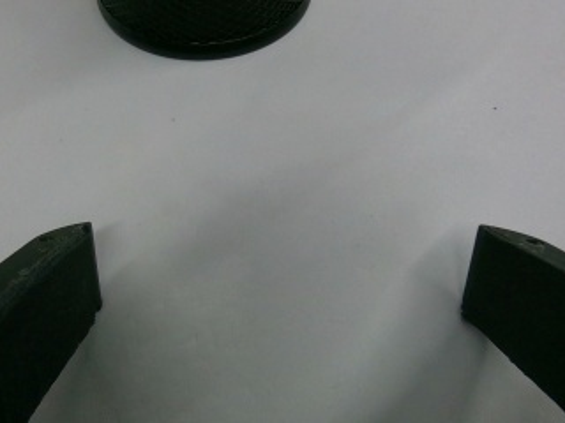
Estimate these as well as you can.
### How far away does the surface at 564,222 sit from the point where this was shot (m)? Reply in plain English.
In this image, the depth of the surface at 564,222 is roughly 0.118 meters.

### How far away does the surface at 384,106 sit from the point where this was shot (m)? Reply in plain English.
In this image, the depth of the surface at 384,106 is roughly 0.134 meters.

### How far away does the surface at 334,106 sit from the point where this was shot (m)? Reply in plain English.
In this image, the depth of the surface at 334,106 is roughly 0.132 meters.

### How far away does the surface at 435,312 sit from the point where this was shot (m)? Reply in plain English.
In this image, the depth of the surface at 435,312 is roughly 0.103 meters.

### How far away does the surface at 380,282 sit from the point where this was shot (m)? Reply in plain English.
In this image, the depth of the surface at 380,282 is roughly 0.106 meters.

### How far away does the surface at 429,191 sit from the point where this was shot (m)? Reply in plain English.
In this image, the depth of the surface at 429,191 is roughly 0.120 meters.

